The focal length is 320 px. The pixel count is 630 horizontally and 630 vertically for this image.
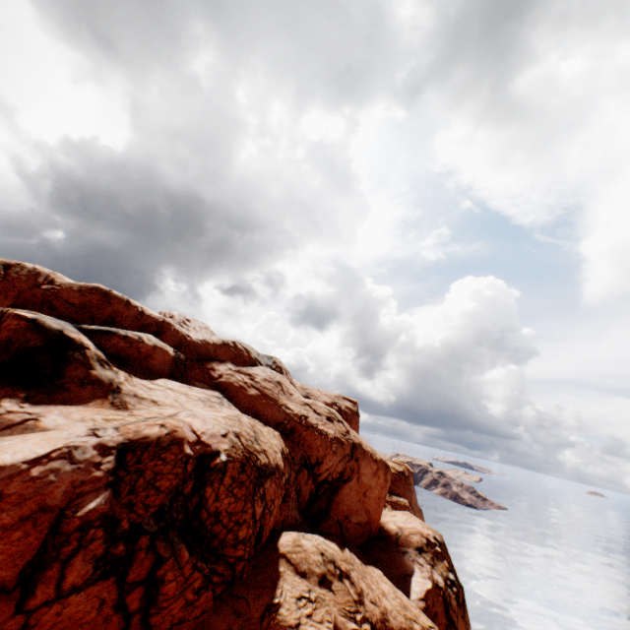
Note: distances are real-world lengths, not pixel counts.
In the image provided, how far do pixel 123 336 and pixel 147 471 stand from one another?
13023 millimetres

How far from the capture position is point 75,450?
543 inches

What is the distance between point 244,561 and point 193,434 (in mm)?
7033

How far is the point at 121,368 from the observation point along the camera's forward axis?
22250 mm

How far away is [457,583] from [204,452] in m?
30.5

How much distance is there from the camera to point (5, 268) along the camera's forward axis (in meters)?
25.6

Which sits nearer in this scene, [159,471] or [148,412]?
[159,471]

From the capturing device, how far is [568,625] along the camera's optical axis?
5281cm

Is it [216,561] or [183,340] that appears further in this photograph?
[183,340]

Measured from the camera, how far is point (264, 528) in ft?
62.1

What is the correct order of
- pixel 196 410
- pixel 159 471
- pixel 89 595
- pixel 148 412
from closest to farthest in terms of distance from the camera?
pixel 89 595 → pixel 159 471 → pixel 148 412 → pixel 196 410

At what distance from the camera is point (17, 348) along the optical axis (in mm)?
19344

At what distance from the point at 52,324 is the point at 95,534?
1451 centimetres

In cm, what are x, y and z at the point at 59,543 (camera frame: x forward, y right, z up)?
(1184, -960, -861)

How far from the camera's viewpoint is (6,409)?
15805mm

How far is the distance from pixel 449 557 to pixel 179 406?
3458 centimetres

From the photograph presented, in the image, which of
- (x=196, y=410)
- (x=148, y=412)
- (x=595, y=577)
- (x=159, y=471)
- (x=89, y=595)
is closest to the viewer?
(x=89, y=595)

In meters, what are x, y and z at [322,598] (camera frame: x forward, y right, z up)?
(17.56, 0.41, -15.83)

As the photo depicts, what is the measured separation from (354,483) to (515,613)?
160 ft

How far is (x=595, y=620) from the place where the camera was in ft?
185

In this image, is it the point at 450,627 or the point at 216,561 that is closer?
the point at 216,561

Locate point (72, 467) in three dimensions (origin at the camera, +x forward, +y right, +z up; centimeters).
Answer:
(1317, -1015, -636)

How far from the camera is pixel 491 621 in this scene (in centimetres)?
4922
